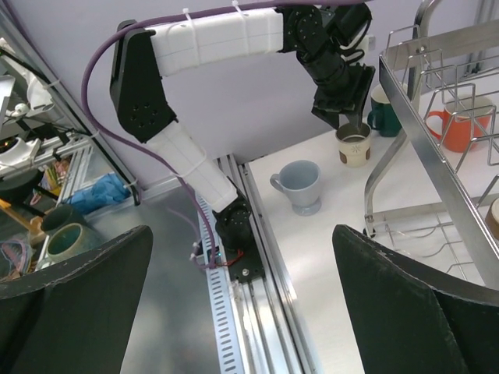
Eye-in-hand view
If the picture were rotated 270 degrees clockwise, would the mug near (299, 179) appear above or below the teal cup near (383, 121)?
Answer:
below
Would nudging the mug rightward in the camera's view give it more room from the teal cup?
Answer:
no
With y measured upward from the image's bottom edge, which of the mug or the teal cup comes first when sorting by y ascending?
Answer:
the mug
